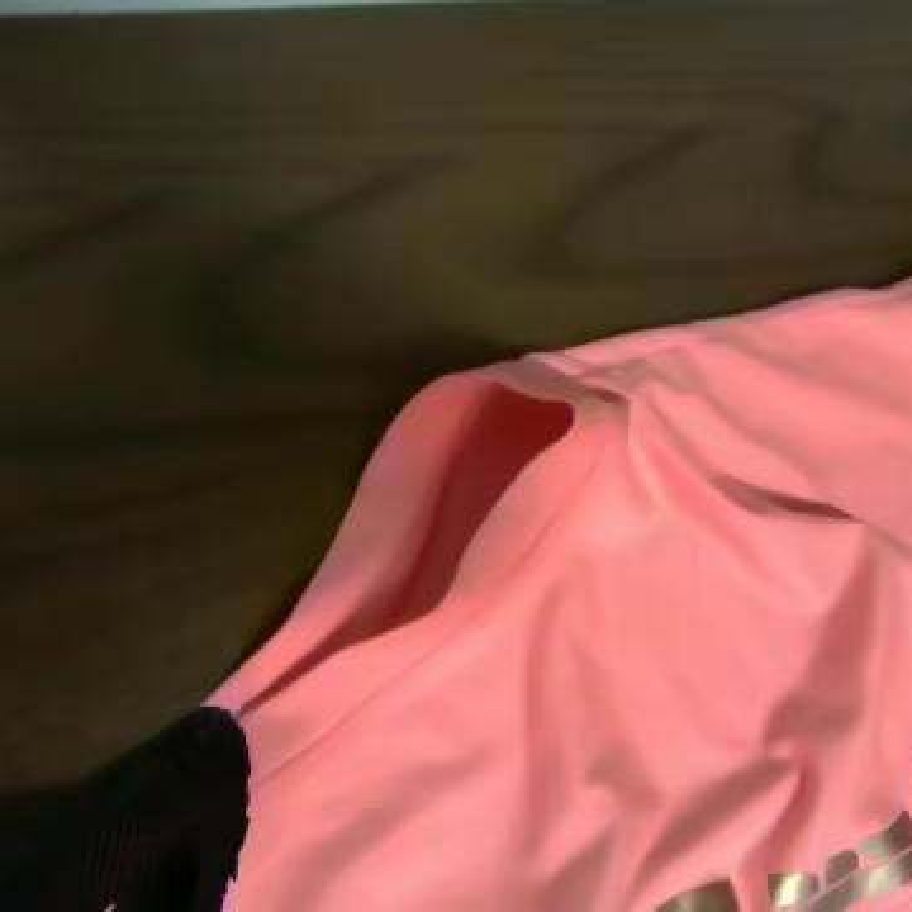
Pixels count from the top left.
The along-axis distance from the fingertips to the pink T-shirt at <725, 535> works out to 154 millimetres.
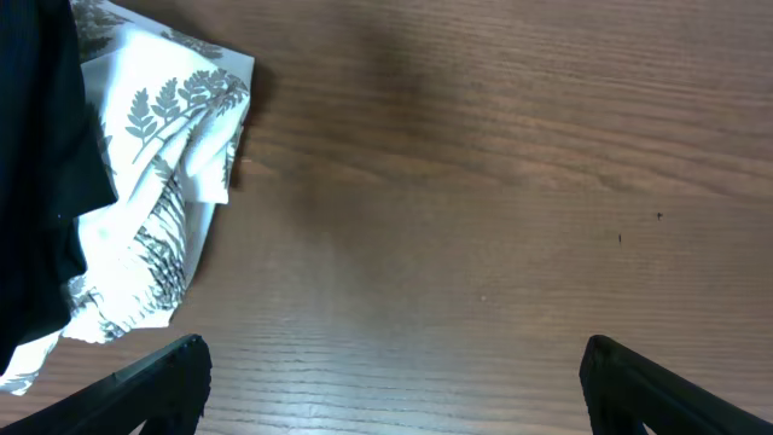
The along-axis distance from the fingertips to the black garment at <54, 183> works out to 80 millimetres.
